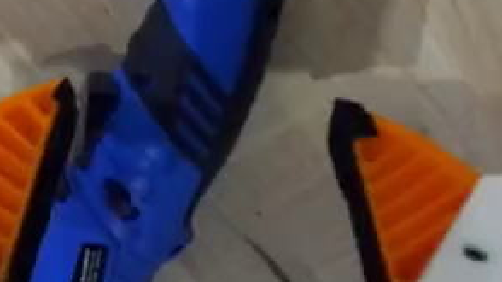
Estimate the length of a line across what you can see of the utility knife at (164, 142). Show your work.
Actual span ≈ 4.9 cm
Edges: (87, 106), (217, 168)
Span in pixels = sqrt((217 - 87)^2 + (168 - 106)^2) = 144 px
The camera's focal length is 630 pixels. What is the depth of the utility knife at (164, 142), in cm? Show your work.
Depth = focal length * actual span / span in pixels = 630 * 4.9 / 144 = 21.4 cm
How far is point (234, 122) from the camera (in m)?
0.21
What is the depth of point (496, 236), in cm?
15.4
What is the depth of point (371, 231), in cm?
16.7
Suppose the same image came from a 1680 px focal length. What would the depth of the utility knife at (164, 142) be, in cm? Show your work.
Depth = focal length * actual span / span in pixels = 1680 * 4.9 / 144 = 57.2 cm
